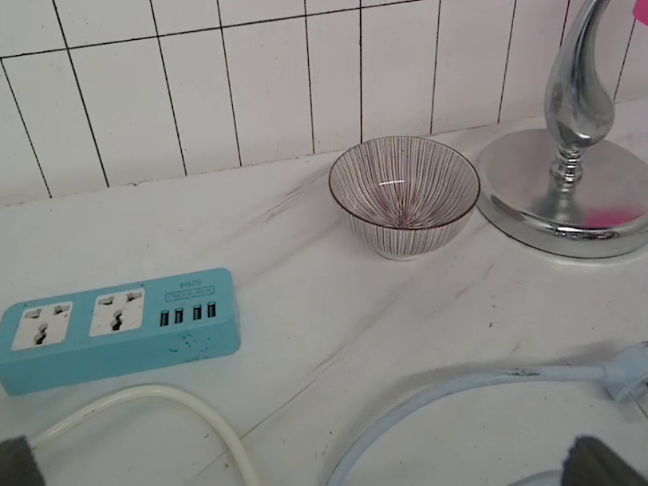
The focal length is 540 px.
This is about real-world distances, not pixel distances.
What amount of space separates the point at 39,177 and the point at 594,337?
47.4 cm

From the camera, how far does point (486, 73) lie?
0.537 metres

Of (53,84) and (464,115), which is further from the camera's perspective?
(464,115)

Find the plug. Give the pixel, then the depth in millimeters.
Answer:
(641, 369), 343 millimeters

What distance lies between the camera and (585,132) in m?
0.417

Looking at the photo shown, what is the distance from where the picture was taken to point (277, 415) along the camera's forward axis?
1.118 ft

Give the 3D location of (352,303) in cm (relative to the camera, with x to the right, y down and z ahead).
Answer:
(2.0, 3.8, 40.1)

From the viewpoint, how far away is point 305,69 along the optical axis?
48.8 cm

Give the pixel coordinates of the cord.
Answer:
(404, 399)

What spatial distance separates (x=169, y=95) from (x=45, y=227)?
0.156m

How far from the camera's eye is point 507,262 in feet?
1.400

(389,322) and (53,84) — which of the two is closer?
(389,322)

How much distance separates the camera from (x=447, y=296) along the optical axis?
405 mm

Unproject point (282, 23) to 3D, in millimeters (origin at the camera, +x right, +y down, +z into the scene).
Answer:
(-37, -183, 456)

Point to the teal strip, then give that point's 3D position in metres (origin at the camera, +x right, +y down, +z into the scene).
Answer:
(113, 327), at (-0.135, 0.049, 0.345)

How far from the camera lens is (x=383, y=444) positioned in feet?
1.084

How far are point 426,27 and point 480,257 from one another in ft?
0.681

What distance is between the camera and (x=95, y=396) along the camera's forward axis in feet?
1.136

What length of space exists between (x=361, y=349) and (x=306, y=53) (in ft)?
0.838
